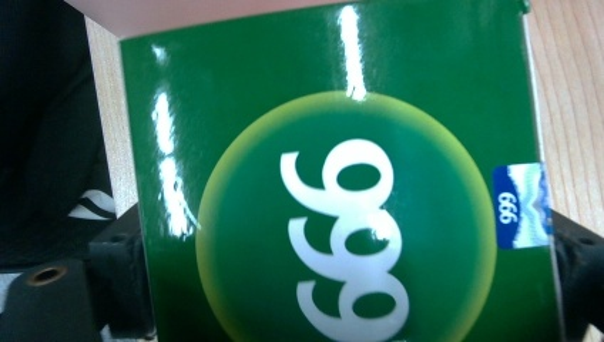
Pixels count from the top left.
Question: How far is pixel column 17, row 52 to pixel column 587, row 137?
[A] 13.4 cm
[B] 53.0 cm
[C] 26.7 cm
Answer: C

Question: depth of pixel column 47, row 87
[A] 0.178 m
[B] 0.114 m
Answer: A

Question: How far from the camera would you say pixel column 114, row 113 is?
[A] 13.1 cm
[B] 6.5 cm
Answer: A

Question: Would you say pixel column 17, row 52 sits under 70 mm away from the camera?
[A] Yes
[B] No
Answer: B

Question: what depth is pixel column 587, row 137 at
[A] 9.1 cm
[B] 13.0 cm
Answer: B

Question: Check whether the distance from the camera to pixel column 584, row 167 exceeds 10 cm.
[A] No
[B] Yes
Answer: B

